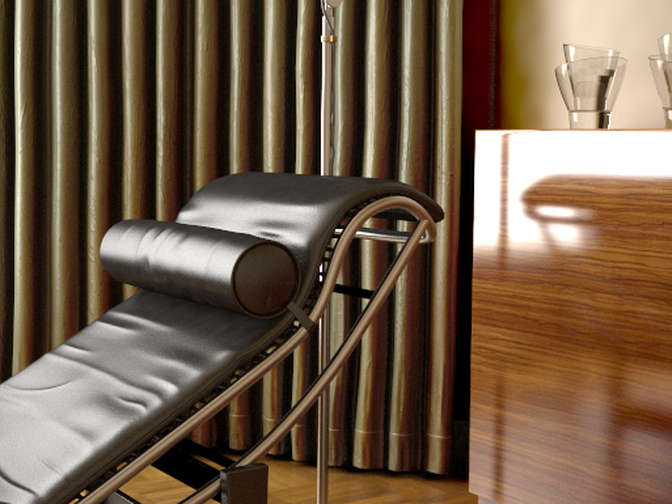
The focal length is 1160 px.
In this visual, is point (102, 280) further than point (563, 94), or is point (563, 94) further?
point (102, 280)

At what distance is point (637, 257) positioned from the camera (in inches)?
84.2

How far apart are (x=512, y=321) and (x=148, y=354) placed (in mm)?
806

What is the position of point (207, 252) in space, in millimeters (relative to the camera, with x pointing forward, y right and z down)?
(1955, -212, -1)

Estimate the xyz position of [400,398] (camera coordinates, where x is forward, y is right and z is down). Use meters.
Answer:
(2.99, 0.17, 0.38)

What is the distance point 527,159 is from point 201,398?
91 centimetres

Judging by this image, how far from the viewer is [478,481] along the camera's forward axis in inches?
101

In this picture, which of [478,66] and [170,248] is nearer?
[170,248]

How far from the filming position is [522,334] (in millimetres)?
2425

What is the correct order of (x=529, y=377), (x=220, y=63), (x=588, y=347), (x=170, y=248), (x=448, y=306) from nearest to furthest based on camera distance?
(x=170, y=248)
(x=588, y=347)
(x=529, y=377)
(x=448, y=306)
(x=220, y=63)

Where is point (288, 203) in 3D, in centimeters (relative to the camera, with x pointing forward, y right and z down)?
(207, -8, -9)

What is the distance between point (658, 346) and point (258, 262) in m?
0.77

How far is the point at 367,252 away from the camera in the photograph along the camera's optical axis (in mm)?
3005

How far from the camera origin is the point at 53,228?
3188 millimetres

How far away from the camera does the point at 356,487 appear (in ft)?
9.64

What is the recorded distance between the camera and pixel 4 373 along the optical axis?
3262 millimetres

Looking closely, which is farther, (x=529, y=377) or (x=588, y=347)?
(x=529, y=377)

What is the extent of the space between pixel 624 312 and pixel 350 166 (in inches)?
41.0

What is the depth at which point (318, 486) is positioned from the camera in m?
2.62

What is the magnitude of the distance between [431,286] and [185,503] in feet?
4.19

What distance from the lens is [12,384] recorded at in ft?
7.24

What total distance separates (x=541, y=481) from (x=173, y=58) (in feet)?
4.94

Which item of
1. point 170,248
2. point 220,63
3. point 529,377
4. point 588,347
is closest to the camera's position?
point 170,248
